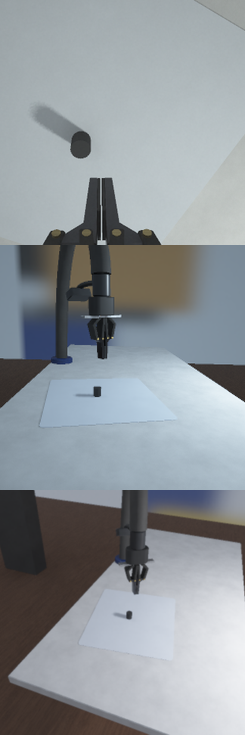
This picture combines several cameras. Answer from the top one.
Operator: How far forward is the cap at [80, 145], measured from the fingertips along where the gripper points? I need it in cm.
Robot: 7.6
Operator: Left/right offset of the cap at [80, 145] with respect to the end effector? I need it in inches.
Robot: 0.8 to the left
